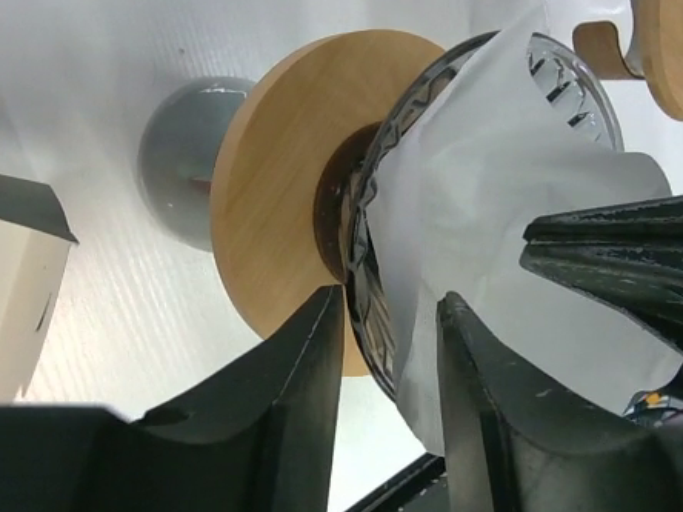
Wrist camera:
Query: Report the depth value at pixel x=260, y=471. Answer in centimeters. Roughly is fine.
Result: 6 cm
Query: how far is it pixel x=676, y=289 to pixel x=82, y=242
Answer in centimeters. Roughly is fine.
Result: 25 cm
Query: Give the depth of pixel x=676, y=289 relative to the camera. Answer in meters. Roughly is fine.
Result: 0.12 m
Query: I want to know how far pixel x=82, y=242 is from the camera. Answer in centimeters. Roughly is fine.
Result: 29 cm
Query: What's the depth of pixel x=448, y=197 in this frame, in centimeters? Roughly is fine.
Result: 14 cm
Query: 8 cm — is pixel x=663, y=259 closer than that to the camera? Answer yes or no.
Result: No
